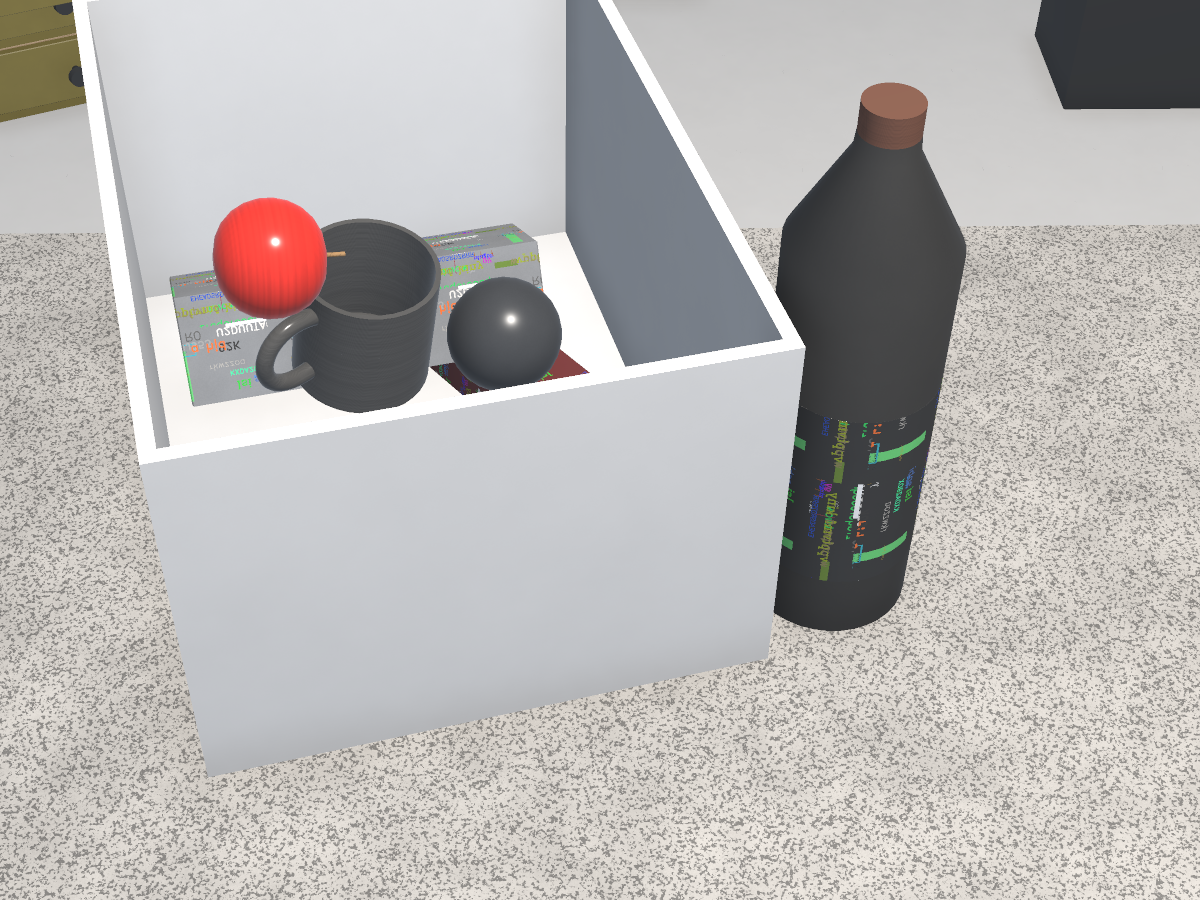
[request] How far is the ball at (x=504, y=333) from me, looking through this camera?
[reply] 1029mm
[request] Which one is closer up, the bottle at (x=865, y=363) or pixel (x=869, y=619)?
[reply] the bottle at (x=865, y=363)
[request] Give the depth of the mug at (x=360, y=344) relative to the camera.
[reply] 991mm
[request] Let me know the depth of pixel (x=318, y=125).
[reply] 1144mm
